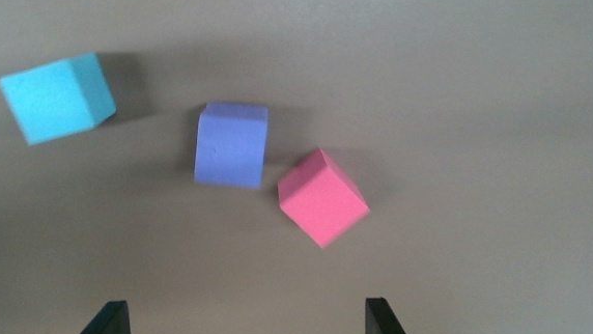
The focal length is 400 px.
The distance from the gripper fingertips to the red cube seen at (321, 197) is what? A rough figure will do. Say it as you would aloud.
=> twenty-one centimetres
